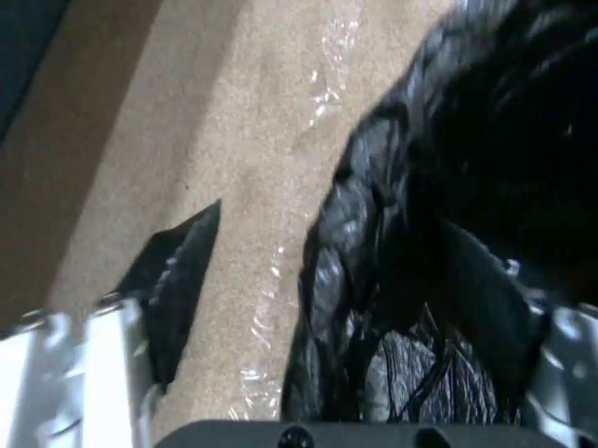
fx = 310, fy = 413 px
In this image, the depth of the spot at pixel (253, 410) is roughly 324 mm.
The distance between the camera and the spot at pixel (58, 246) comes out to 395 mm.
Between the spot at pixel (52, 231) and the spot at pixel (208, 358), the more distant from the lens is the spot at pixel (52, 231).
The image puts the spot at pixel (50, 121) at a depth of 447 mm.
